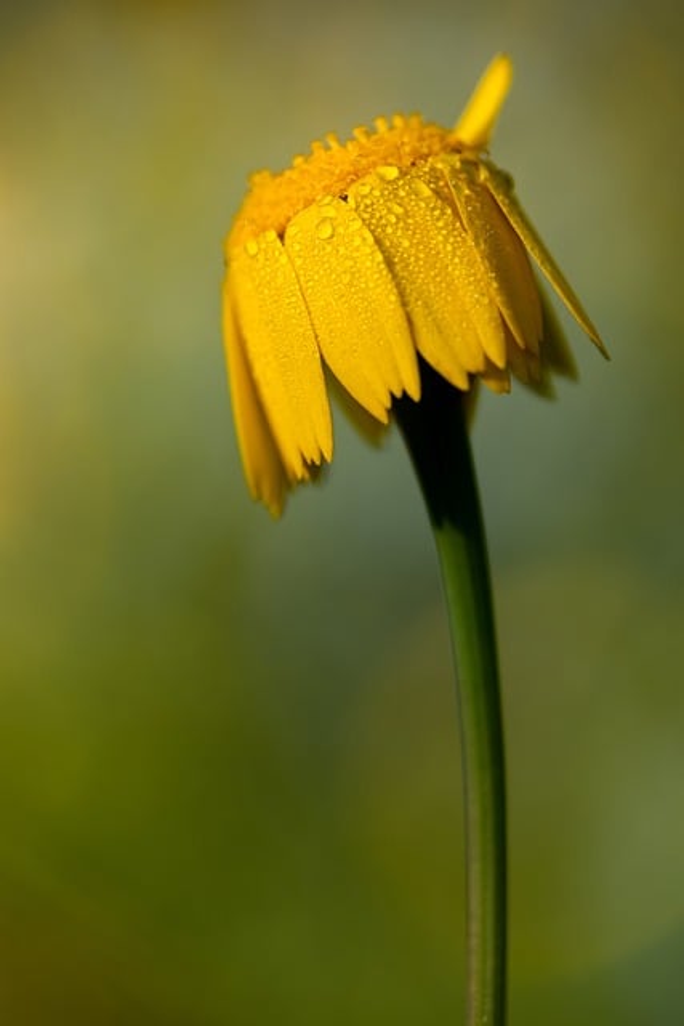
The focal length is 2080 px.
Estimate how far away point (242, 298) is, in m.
0.131
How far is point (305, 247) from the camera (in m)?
0.126
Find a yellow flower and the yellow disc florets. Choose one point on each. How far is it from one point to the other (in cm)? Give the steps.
Yellow flower: at (380, 282), depth ≈ 12.4 cm
Yellow disc florets: at (337, 170), depth ≈ 13.0 cm
Difference in the image plane ≈ 0.8 cm
Depth difference = 13.0 - 12.4 = 0.6 cm
Straight-line distance = √(difference in the image plane² + depth difference²) = √(0.8² + 0.6²) = 1.0 cm
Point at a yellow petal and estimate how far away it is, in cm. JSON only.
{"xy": [281, 353], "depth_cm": 12.7}
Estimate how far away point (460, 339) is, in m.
0.123
